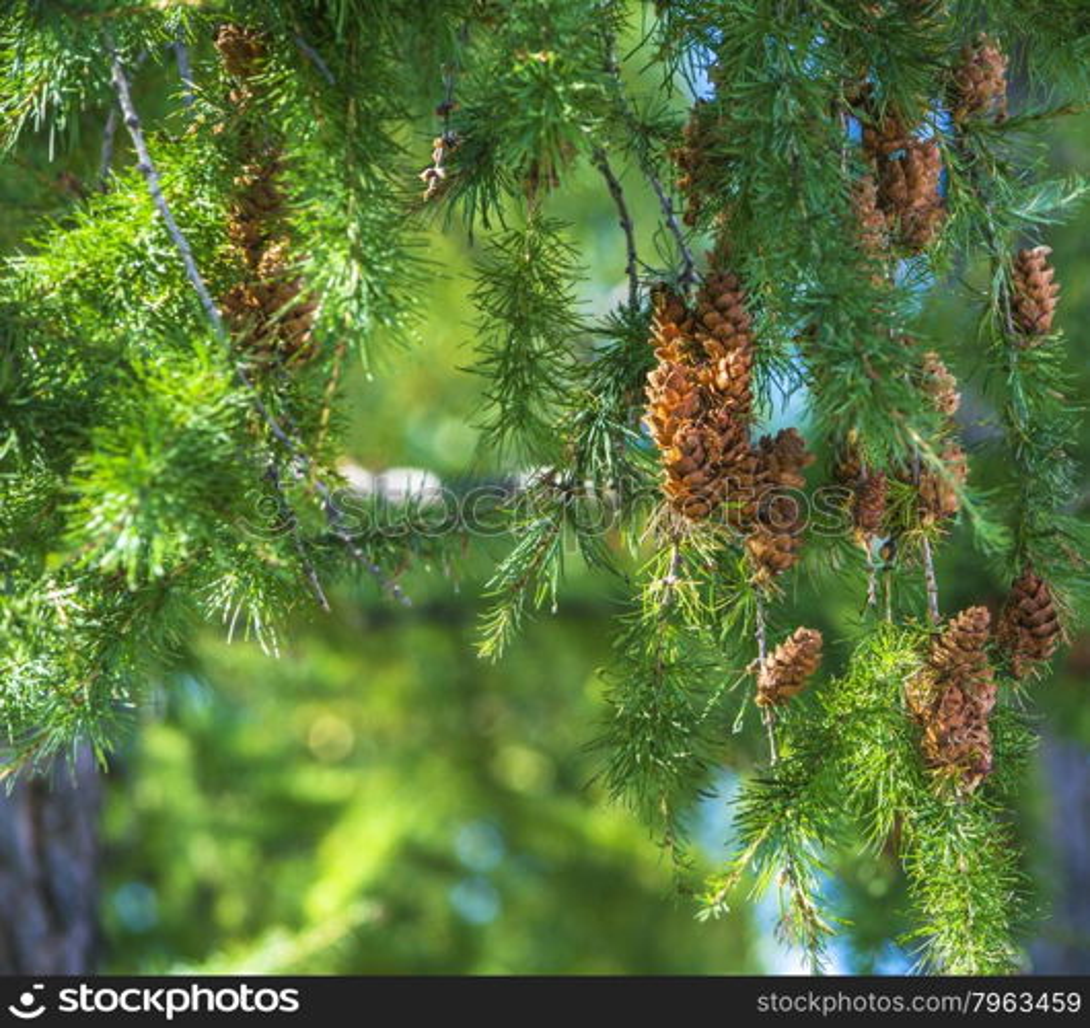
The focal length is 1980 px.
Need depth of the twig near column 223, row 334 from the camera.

740mm

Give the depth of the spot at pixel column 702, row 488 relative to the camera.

748mm

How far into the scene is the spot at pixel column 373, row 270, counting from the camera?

727mm

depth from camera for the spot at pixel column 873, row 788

774mm

